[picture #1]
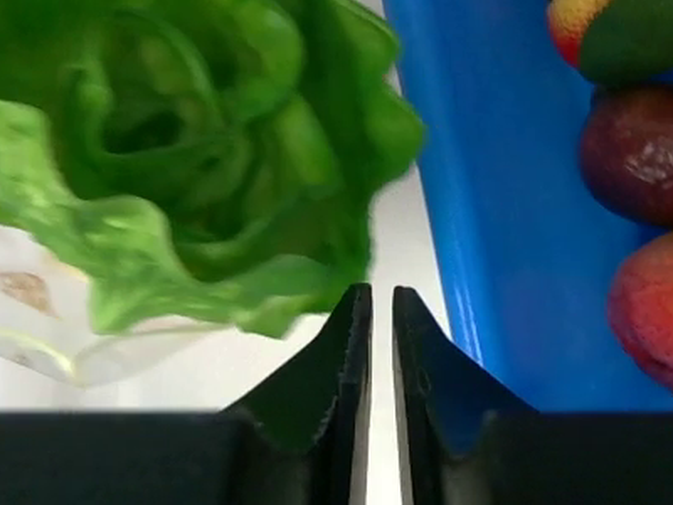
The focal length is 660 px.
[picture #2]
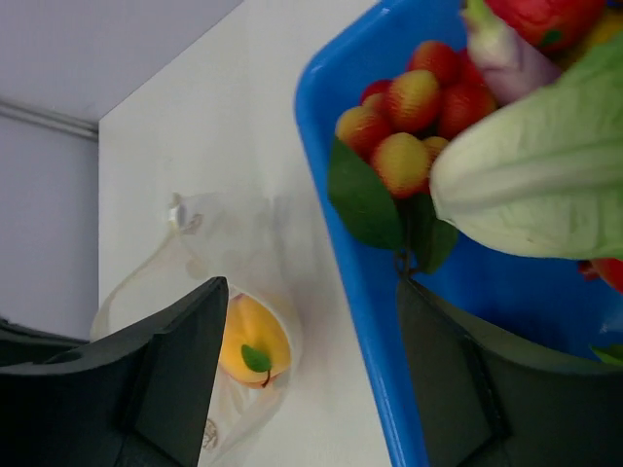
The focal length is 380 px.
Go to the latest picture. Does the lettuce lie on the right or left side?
right
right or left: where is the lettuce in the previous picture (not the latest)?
left
